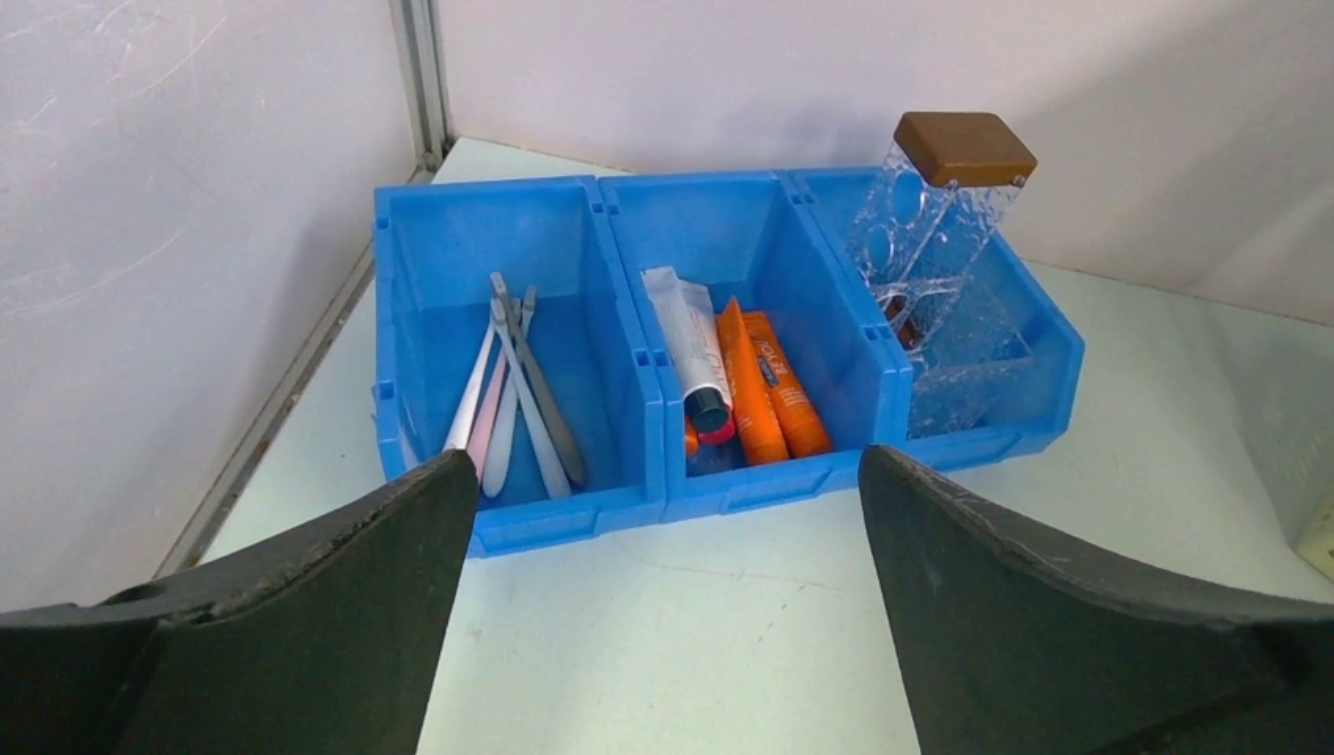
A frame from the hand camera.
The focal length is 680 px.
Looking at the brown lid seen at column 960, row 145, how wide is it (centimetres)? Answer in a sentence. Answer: The width of the brown lid seen at column 960, row 145 is 8.1cm.
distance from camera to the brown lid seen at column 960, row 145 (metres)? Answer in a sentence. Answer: The estimated depth of the brown lid seen at column 960, row 145 from the camera is 0.438m.
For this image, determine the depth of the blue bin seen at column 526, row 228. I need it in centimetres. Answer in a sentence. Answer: The z-distance from the camera to the blue bin seen at column 526, row 228 is 50.5cm.
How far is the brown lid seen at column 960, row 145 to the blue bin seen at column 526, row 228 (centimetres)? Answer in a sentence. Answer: The actual distance between the brown lid seen at column 960, row 145 and the blue bin seen at column 526, row 228 is close to 30.7cm.
